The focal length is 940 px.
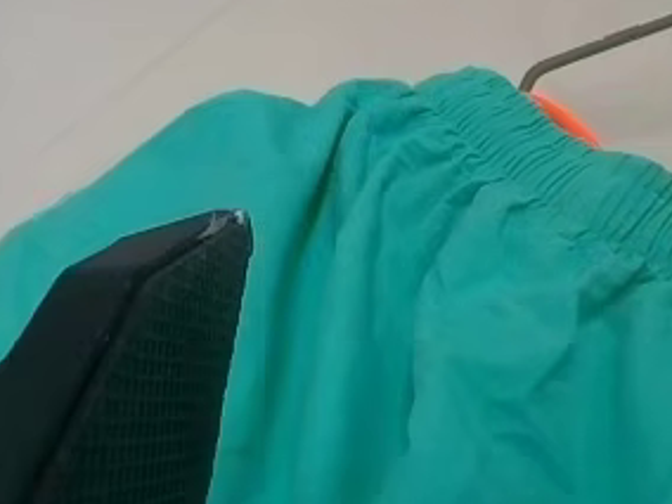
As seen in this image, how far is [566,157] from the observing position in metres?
0.279

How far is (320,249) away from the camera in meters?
0.263

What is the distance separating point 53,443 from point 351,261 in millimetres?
190

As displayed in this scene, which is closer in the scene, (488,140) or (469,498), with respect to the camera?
(469,498)

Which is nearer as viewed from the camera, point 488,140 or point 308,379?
point 308,379

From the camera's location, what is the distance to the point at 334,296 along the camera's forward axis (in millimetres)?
250

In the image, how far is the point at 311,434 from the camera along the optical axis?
0.228 meters

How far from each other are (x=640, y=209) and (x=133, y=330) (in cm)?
20.4

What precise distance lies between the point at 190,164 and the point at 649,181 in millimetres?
136

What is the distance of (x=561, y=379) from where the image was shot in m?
0.223

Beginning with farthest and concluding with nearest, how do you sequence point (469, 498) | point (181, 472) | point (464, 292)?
1. point (464, 292)
2. point (469, 498)
3. point (181, 472)

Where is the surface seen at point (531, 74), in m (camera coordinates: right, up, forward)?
(0.076, 0.069, 0.355)

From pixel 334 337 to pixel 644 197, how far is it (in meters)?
0.095

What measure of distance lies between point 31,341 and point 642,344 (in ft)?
0.582

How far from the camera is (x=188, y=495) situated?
0.293ft

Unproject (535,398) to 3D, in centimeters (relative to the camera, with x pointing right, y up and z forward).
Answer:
(4.8, -3.5, 22.1)

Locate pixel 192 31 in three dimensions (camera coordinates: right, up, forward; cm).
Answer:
(-6.4, 10.1, 43.2)

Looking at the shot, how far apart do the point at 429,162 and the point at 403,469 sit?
0.328 ft

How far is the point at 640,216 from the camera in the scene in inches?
9.95

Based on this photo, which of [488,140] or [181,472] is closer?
[181,472]

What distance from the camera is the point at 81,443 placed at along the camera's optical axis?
70 millimetres

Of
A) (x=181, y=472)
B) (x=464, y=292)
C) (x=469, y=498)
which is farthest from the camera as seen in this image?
(x=464, y=292)

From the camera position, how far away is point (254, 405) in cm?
22.8
